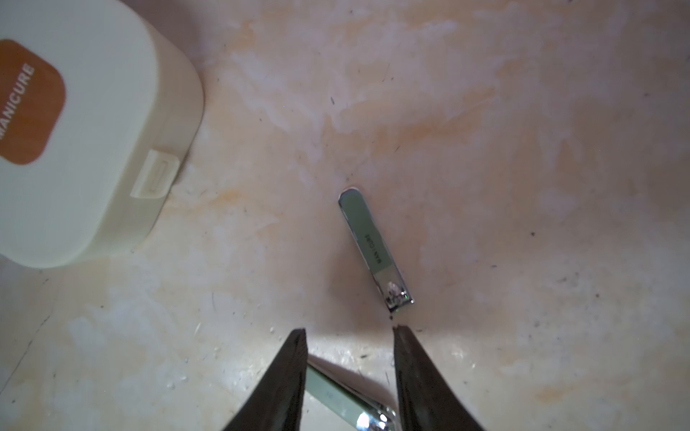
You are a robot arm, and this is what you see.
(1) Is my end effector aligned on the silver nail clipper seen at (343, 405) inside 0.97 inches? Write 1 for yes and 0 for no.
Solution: 0
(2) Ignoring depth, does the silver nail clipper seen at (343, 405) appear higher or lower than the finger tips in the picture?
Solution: lower
